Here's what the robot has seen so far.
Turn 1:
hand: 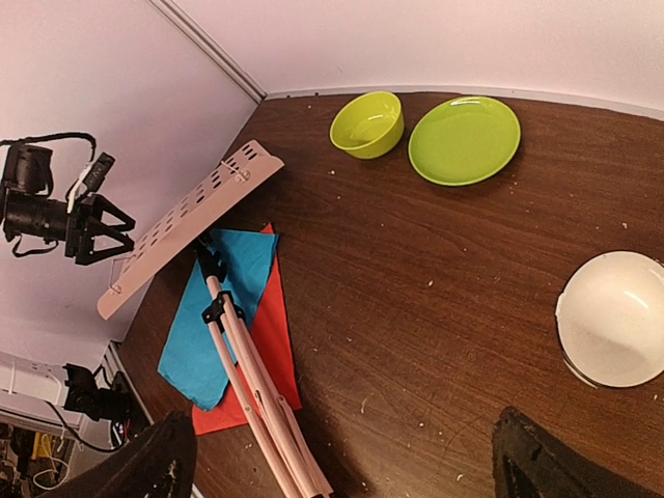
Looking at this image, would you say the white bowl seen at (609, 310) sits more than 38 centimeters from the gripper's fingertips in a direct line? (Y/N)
N

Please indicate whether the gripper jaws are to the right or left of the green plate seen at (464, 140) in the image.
left

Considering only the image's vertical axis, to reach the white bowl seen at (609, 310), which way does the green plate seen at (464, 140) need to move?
down

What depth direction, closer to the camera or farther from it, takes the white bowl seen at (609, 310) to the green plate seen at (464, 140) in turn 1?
farther

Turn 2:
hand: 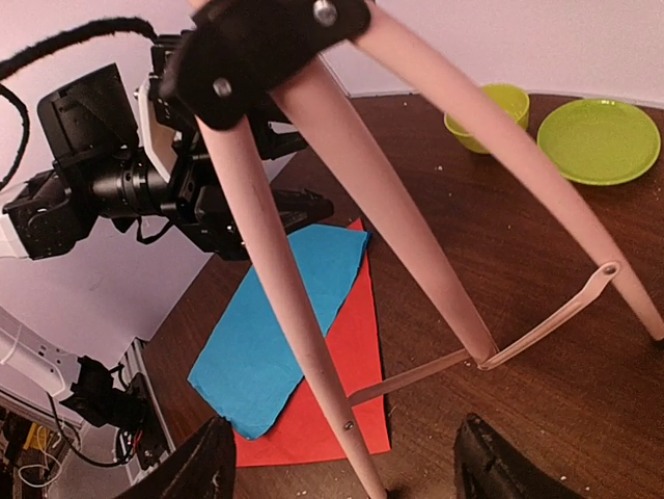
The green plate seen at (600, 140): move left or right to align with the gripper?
left

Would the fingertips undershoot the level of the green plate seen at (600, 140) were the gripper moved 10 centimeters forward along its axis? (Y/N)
Y

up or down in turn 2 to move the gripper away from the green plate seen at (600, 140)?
down

